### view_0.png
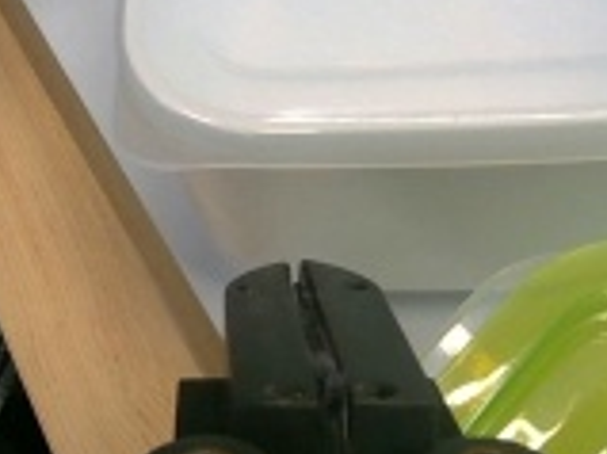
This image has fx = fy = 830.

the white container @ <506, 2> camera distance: 14.2 cm
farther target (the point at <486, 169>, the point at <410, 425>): the point at <486, 169>
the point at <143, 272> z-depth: 21.8 cm
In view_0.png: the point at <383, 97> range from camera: 13.3 cm
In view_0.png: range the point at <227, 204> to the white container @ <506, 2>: 5.9 cm
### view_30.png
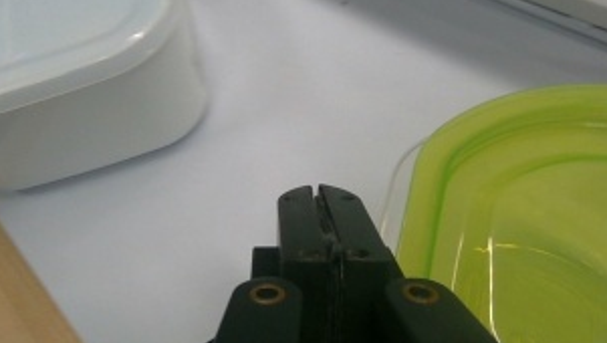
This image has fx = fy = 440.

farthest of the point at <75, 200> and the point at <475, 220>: the point at <75, 200>
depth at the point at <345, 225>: 9.0 cm
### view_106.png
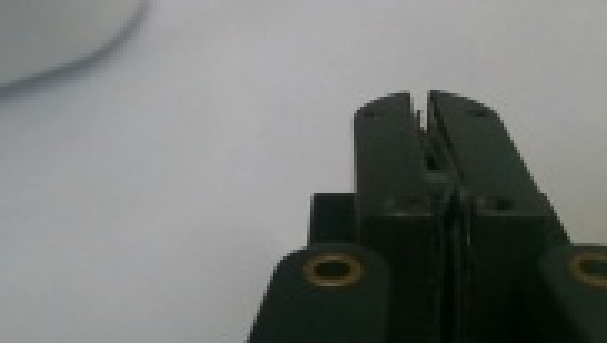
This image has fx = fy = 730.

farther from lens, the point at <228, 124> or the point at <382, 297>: the point at <228, 124>
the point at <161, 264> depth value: 18.2 cm
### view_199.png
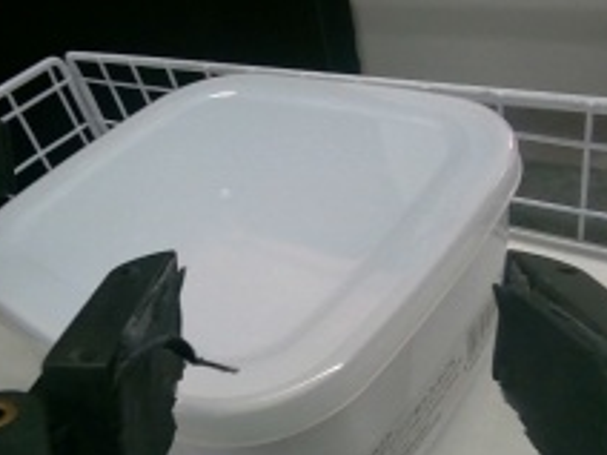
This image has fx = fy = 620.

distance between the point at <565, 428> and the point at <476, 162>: 8.4 cm
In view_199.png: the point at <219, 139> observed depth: 19.0 cm
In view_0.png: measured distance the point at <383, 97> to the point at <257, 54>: 2.3 cm
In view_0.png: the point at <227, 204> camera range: 15.7 cm
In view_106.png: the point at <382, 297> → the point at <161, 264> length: 12.2 cm
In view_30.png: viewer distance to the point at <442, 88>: 20.3 cm
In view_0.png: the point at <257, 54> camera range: 14.0 cm
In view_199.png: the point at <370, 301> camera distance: 11.9 cm
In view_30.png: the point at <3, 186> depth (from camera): 19.1 cm
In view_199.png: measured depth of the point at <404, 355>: 12.5 cm
